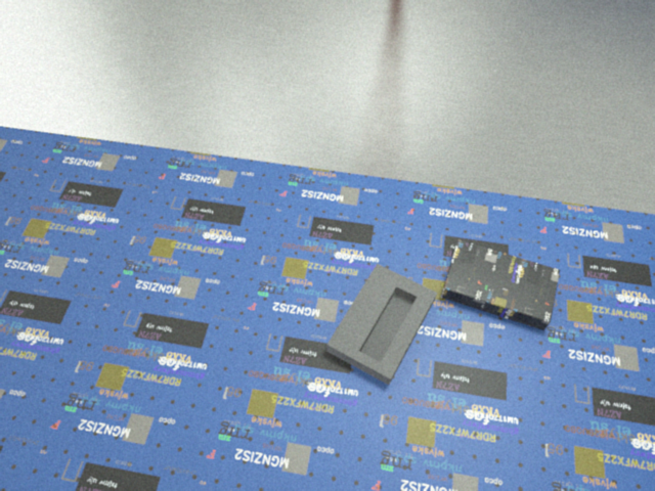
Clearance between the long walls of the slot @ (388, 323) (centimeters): 3
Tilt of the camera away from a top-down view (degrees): 32
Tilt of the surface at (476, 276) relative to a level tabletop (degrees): 0
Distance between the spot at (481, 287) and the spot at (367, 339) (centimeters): 15
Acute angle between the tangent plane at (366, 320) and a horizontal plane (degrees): 0
